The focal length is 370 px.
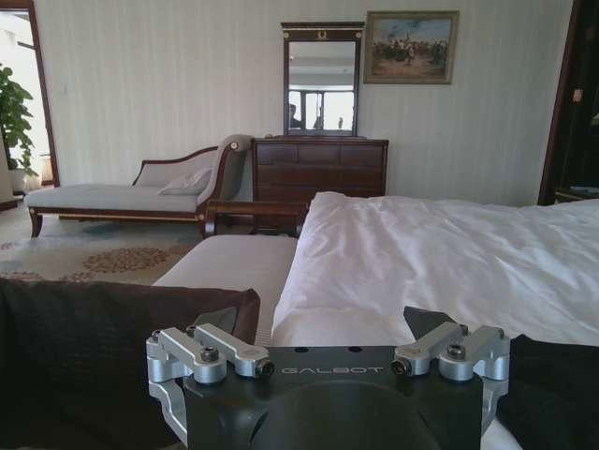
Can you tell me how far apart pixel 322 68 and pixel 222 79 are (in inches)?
36.22

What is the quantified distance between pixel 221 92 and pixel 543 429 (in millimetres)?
3520

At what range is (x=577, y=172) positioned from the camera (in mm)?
3222

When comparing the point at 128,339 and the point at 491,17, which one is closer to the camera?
the point at 128,339

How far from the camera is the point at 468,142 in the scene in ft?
11.174

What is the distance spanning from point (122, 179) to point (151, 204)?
0.947 metres

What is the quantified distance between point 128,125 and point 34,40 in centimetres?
109.2

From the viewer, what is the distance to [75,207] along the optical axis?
2.974 m

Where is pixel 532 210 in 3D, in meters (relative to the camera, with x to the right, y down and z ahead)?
(1.002, -0.085, 1.580)

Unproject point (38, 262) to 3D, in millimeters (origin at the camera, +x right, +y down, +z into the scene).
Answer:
(-1773, 223, 2485)

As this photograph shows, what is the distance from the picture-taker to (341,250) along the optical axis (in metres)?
0.847

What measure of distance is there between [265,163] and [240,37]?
121.0 centimetres

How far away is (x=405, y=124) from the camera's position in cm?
339.6

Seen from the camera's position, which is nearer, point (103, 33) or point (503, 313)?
point (503, 313)

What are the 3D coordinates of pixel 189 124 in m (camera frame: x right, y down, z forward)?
(-1.045, -1.001, 3.480)

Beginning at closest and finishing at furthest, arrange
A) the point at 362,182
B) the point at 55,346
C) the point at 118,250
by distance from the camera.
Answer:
the point at 55,346 → the point at 118,250 → the point at 362,182

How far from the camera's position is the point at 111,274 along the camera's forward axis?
2.335 meters

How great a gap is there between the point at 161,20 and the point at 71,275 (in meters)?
2.380

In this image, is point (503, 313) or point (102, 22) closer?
point (503, 313)

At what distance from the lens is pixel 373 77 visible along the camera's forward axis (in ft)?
10.829

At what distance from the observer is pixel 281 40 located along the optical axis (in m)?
3.274

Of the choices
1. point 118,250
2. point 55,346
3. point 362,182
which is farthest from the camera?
point 362,182

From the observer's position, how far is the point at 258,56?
10.874ft
